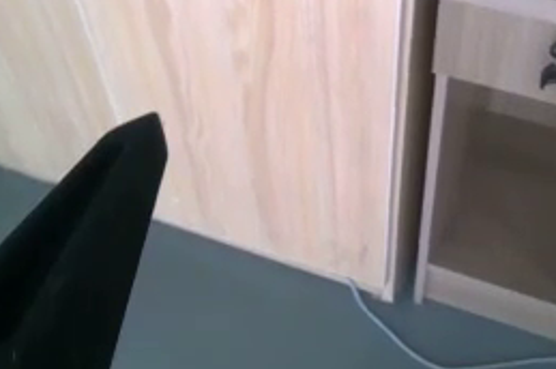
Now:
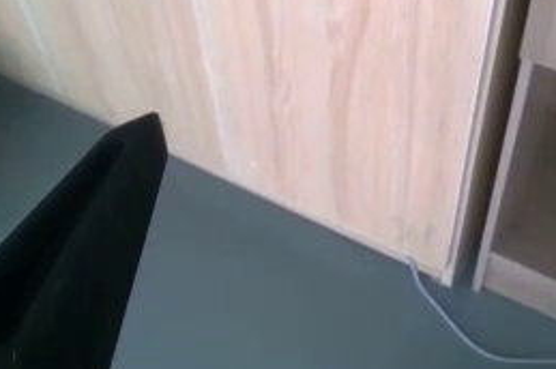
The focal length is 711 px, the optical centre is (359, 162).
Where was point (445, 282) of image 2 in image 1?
[386, 298]
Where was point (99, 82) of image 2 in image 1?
[1, 129]
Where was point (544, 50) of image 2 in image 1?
[456, 64]
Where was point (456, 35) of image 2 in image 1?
[366, 55]
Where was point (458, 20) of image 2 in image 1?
[366, 40]
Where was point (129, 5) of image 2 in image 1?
[21, 49]
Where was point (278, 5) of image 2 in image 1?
[178, 38]
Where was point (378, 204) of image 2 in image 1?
[309, 229]
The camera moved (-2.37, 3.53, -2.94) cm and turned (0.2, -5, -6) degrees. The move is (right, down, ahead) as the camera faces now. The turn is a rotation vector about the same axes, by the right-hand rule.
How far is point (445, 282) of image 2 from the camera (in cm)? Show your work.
Same point in image 1: (386, 298)
Lens distortion: small
With the camera's turn undone = (386, 298) rotated by (-0.2, 5, 6) degrees = (434, 307)
Parallax in y = 307 - 282 = 25 px
Pixels from centre = 307 - 162 = 145 px
Depth = (focal length * move down - pixels from centre * move ahead) / parallax = (711 * 3.53 - 145 * (-2.94)) / 25 = (2509.83 - (-426.3)) / 25 = 2936.13 / 25 = 117.4 cm
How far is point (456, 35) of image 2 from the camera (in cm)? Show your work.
Same point in image 1: (366, 55)
Lens distortion: small
With the camera's turn undone = (366, 55) rotated by (-0.2, 5, 6) degrees = (439, 62)
Parallax in y = 62 - 35 = 27 px
Pixels from centre = 62 - 162 = -100 px
Depth = (focal length * move down - pixels from centre * move ahead) / parallax = (711 * 3.53 - (-100) * (-2.94)) / 27 = (2509.83 - 294) / 27 = 2215.83 / 27 = 82.1 cm
